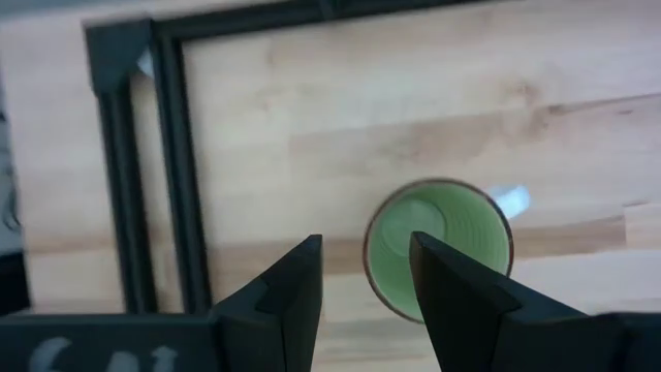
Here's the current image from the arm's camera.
| estimated depth of the spot at (367, 121) | 30.1cm |
| the spot at (367, 121) → the spot at (411, 349) length | 21.3cm |
| lens-to-spot at (184, 160) distance | 29.9cm |
